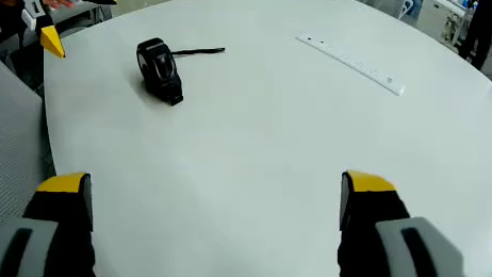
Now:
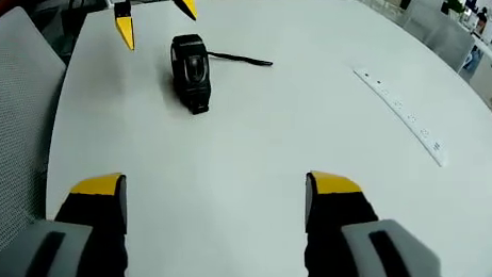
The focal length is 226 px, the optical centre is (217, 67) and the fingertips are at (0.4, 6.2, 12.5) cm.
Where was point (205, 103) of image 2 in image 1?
[179, 94]
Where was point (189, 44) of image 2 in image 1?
[153, 46]
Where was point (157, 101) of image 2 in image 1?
[135, 102]
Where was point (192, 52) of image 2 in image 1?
[158, 53]
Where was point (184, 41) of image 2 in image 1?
[148, 45]
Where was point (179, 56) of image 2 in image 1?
[148, 59]
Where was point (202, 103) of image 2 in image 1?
[177, 94]
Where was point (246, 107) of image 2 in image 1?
[214, 89]
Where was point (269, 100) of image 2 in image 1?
[232, 79]
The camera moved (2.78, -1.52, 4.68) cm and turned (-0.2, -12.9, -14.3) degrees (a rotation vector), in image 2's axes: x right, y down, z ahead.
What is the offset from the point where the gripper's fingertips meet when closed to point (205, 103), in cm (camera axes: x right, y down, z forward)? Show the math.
Same point in image 1: (179, 94)
Lens distortion: small
Corrected for the turn = (179, 94) rotated by (0.2, 12.9, 14.3) degrees = (224, 89)
Parallax in x = 224 - 205 = 19 px
Pixels from centre = 224 - 217 = 7 px
Depth = (focal length * move right - pixels from centre * move ahead) / parallax = (226 * 2.78 - 7 * 4.68) / 19 = (628.28 - 32.76) / 19 = 595.52 / 19 = 31.3 cm
Right of the camera ≈ -1.8 cm
Down from the camera ≈ 5.1 cm
From the fingertips = (right, down, depth) - fingertips = (-1.8, 5.1, 31.3) - (0.4, 6.2, 12.5) = (-2.2, -1.1, 18.8) cm
Between the fingers? no
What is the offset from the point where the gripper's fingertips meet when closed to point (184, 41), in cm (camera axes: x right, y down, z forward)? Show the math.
Same point in image 1: (148, 45)
Lens distortion: too large to triangulate
Depth by eye ≈ 30.9 cm
Right of the camera = (x - centre x) * depth / focal length = (184 - 217) * 30.9 / 226 = -4.5 cm
Down from the camera = (y - centre y) * depth / focal length = (41 - 67) * 30.9 / 226 = -3.6 cm
From the fingertips = (right, down, depth) - fingertips = (-4.5, -3.6, 30.9) - (0.4, 6.2, 12.5) = (-4.9, -9.8, 18.4) cm
Between the fingers? no
